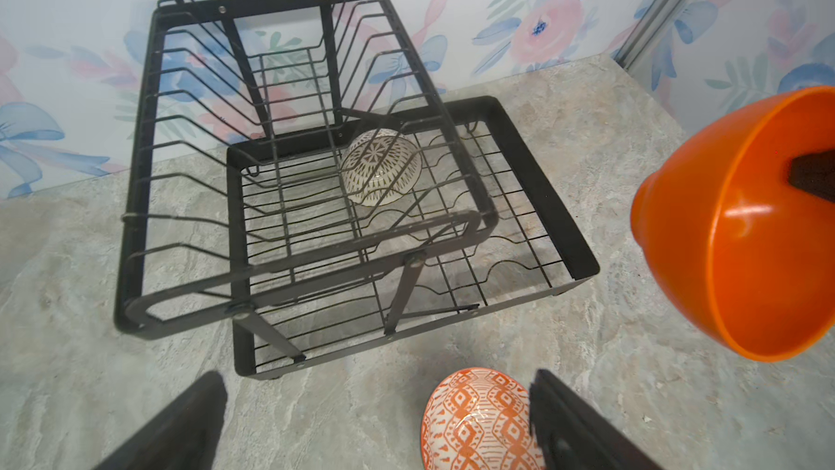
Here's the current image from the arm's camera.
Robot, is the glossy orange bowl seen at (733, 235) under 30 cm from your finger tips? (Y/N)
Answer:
Y
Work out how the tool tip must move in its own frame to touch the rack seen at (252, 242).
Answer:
17.2 cm to the left; 15.0 cm down; 29.9 cm forward
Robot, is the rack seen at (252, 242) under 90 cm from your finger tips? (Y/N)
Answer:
Y
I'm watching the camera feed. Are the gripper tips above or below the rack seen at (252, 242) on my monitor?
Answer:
below
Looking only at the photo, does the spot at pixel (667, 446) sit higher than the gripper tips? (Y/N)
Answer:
N
